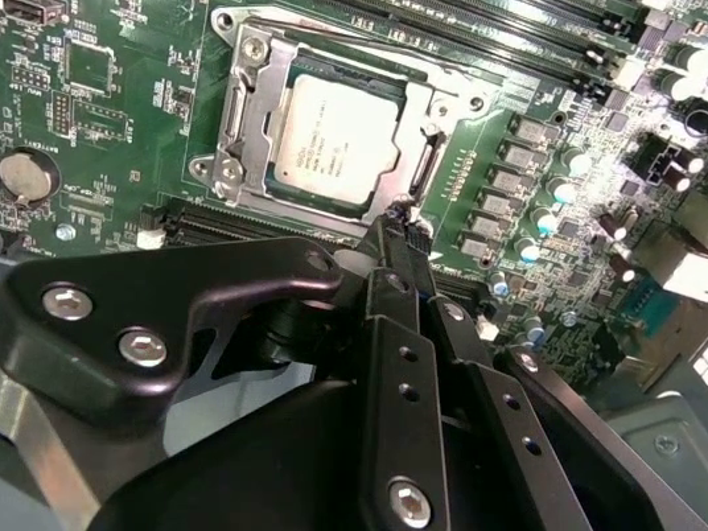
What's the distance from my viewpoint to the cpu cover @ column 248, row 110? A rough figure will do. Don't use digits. Nineteen centimetres.
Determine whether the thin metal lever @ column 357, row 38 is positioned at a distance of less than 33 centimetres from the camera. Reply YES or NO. YES.
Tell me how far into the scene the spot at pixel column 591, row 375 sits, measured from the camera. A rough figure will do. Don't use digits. Twenty-six centimetres.
